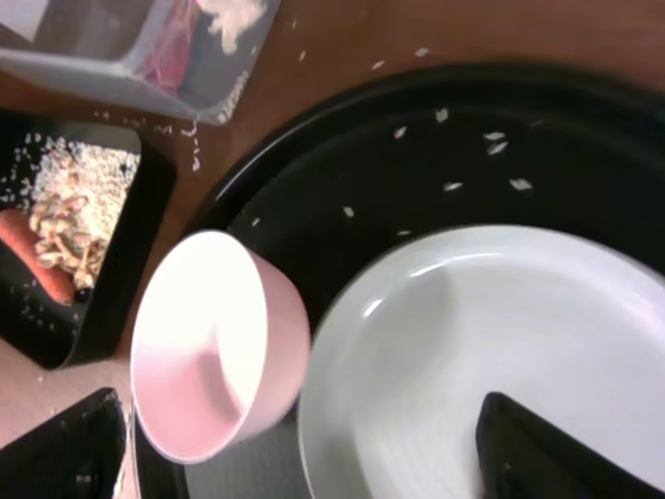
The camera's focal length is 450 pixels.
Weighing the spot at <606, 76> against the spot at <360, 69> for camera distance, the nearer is the spot at <606, 76>.
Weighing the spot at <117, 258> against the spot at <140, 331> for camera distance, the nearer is the spot at <140, 331>.
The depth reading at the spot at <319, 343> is 9 inches.
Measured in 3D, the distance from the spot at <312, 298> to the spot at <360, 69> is 6 inches.
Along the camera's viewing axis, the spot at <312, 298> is 11 inches out.
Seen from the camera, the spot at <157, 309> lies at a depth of 10 inches.
